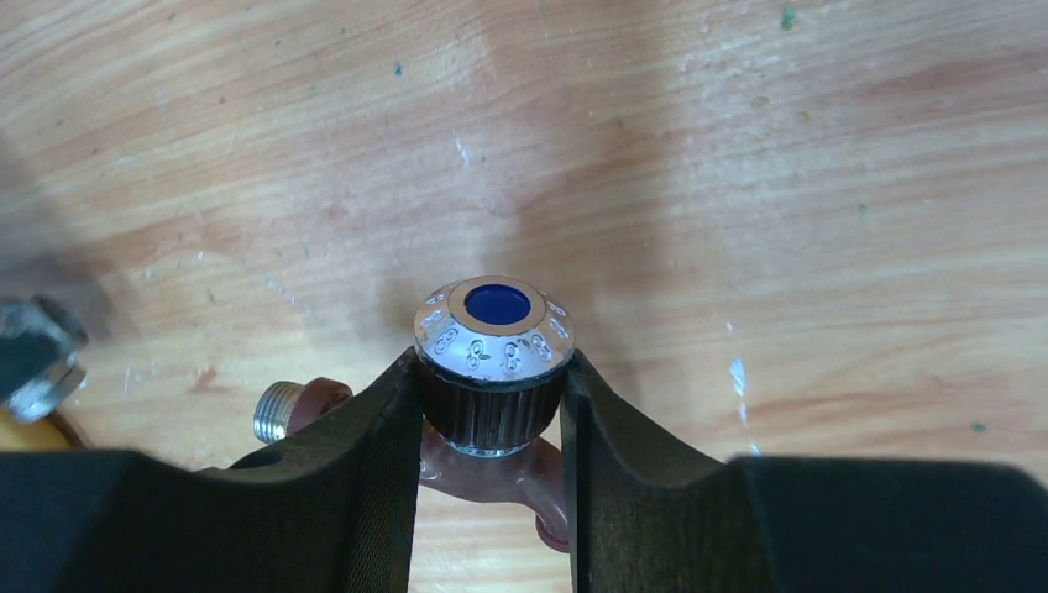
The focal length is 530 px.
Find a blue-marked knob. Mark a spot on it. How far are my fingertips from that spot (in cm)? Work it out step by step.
Where the fingertips would meet: at (498, 363), depth ≈ 14.9 cm
Blue-marked knob: at (492, 326), depth ≈ 11.8 cm
Ahead = object depth - fingertip depth = 11.8 - 14.9 = -3.1 cm
Right of the fingertips ≈ 0.0 cm
Down from the fingertips ≈ -1.2 cm
Straight-line distance = sqrt(ahead^2 + right^2 + down^2) = sqrt((-3.1)^2 + 0.0^2 + (-1.2)^2) = 3.3 cm
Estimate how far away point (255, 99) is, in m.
0.169
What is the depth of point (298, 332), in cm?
20.6
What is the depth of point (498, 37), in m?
0.146
